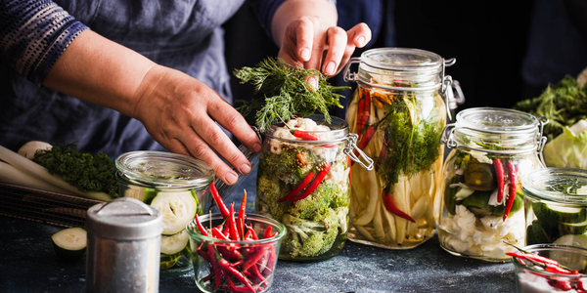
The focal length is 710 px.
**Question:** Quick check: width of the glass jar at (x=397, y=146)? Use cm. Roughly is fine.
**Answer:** 10 centimetres.

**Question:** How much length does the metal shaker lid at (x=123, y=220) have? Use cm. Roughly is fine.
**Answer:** 7 centimetres.

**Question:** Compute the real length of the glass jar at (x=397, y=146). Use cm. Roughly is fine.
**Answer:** 23 centimetres.

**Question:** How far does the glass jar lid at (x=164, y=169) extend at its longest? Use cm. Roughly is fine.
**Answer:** 11 centimetres.

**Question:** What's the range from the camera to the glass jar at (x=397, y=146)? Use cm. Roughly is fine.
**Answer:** 81 centimetres.

